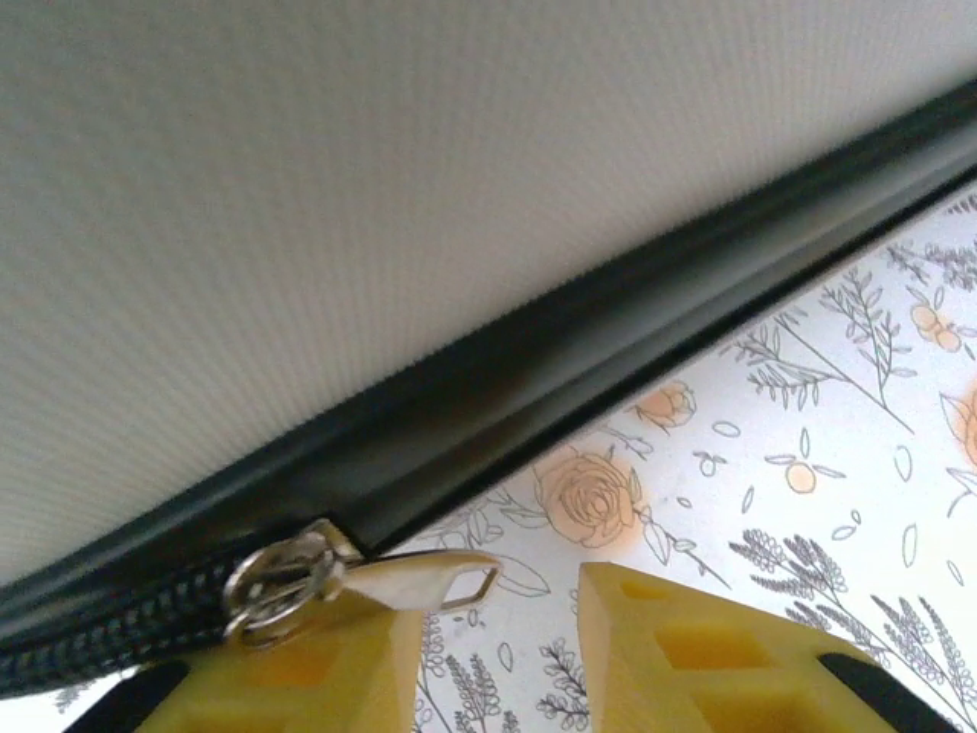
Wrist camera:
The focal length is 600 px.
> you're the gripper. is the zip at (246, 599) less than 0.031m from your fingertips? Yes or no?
No.
